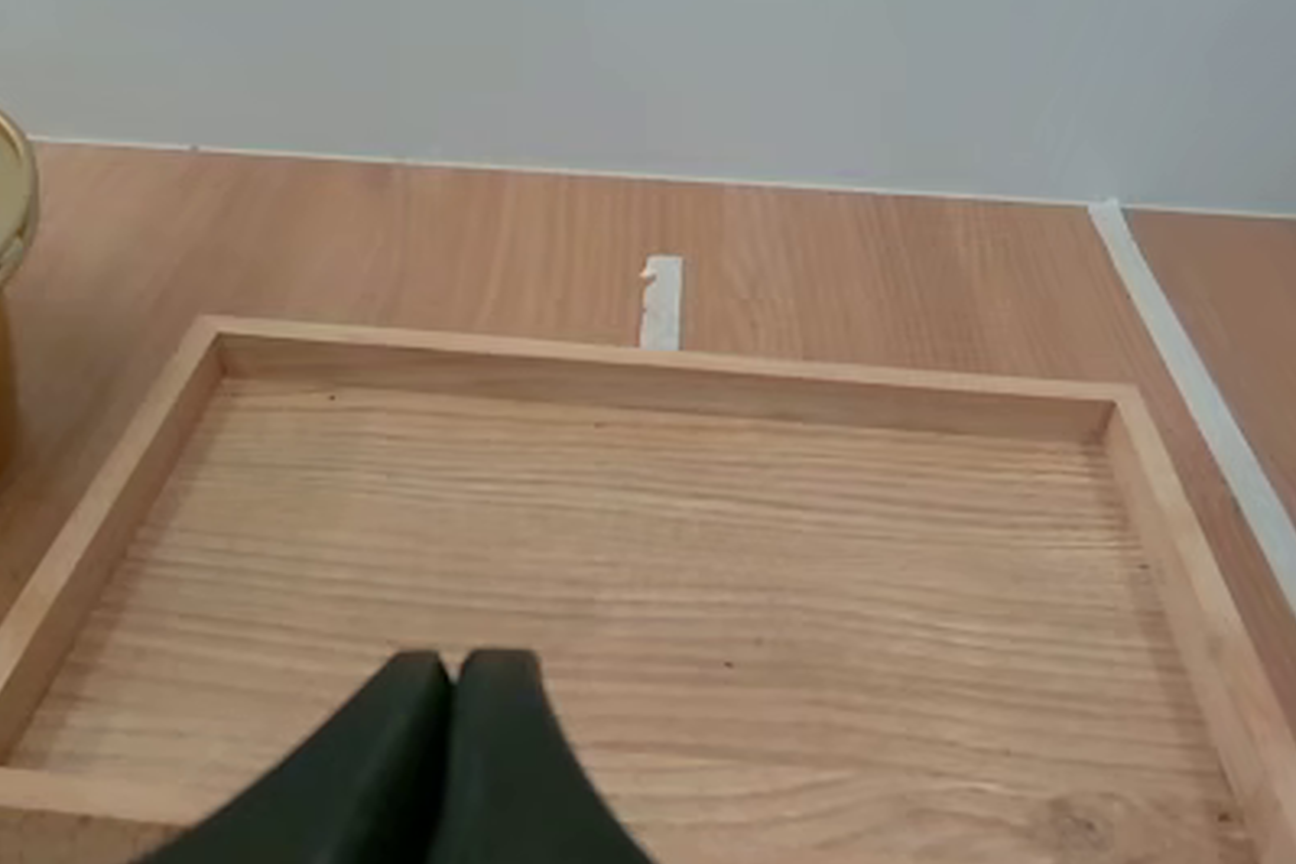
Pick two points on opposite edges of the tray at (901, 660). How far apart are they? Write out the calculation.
Actual span ≈ 25.9 cm
Opposite edges: (26, 588), (1278, 706)
Apparent span = √((1278 - 26)² + (706 - 588)²) = 1258 px
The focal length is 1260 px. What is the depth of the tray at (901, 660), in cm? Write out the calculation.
Distance from the camera = focal length · actual span / apparent span = 1260 · 25.9 / 1258 = 25.9 cm
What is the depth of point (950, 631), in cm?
28.5
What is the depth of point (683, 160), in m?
0.480
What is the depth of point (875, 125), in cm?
46.4
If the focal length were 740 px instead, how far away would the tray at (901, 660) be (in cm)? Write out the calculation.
Distance from the camera = focal length · actual span / apparent span = 740 · 25.9 / 1258 = 15.2 cm
